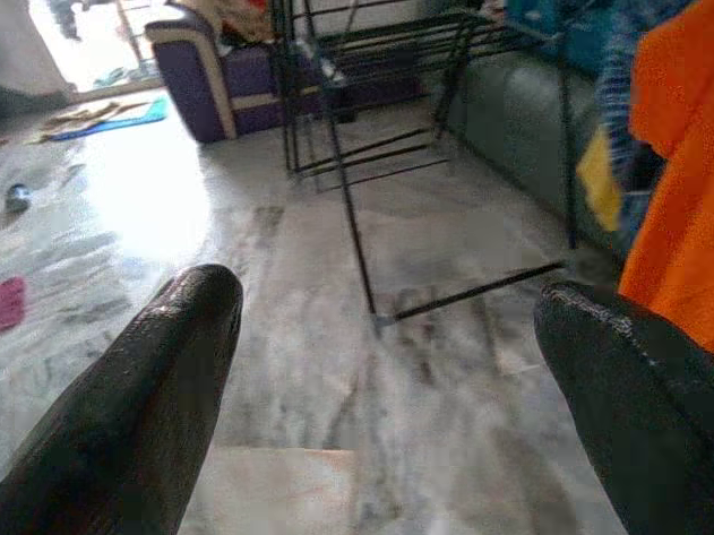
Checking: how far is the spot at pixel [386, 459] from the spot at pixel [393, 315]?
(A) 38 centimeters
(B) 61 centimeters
(A)

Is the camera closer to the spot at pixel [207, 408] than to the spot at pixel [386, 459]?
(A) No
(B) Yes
(B)

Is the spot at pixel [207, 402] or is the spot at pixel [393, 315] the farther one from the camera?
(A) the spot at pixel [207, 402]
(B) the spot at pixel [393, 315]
(B)

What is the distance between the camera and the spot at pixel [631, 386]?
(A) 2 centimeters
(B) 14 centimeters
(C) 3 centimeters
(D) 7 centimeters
(D)

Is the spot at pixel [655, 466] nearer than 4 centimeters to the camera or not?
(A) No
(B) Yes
(A)

